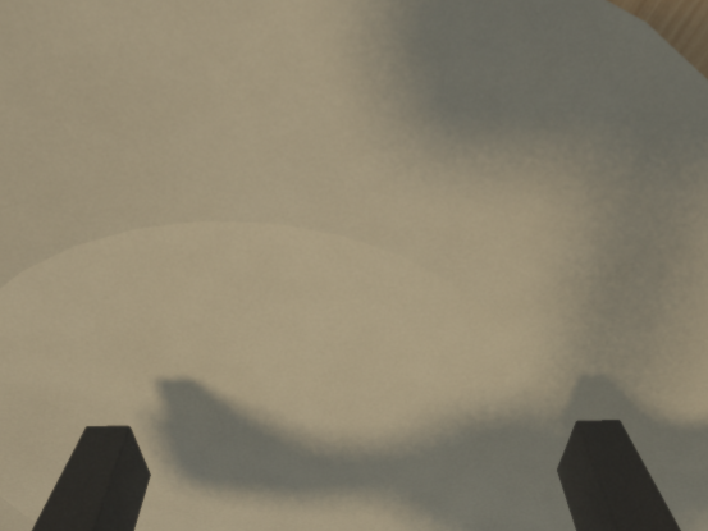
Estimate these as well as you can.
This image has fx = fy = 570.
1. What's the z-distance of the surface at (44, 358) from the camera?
4.8 inches
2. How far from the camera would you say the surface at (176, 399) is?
5.3 inches
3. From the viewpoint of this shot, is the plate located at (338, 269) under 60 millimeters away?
no
